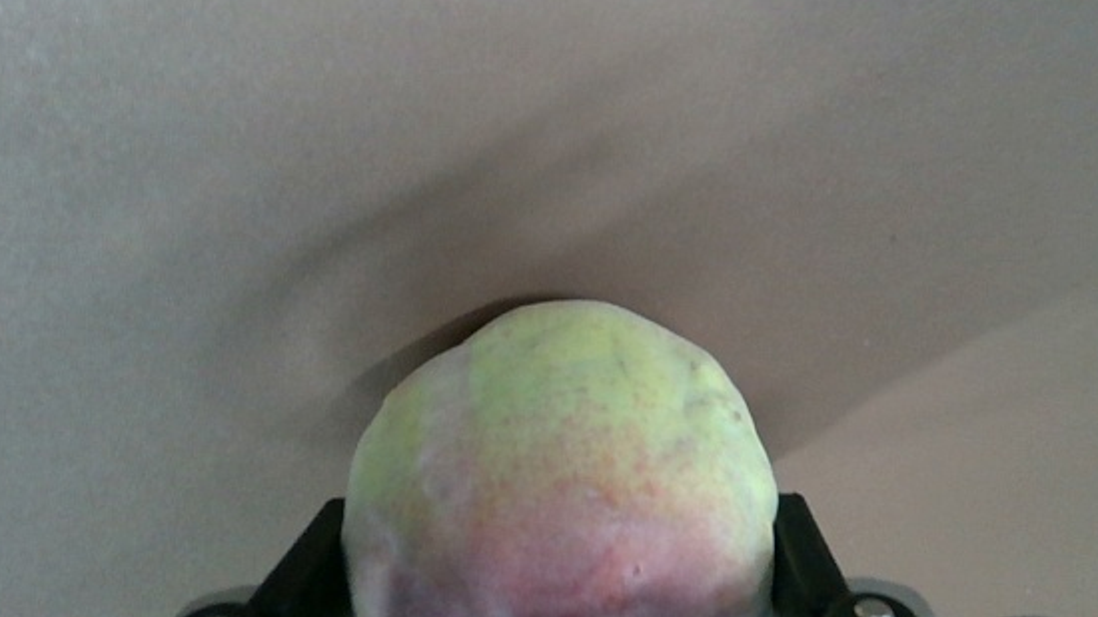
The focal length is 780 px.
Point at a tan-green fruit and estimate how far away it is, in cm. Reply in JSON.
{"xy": [557, 534], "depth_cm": 11.7}
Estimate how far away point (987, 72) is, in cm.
15.1
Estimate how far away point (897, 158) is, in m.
0.156
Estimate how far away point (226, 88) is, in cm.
13.0
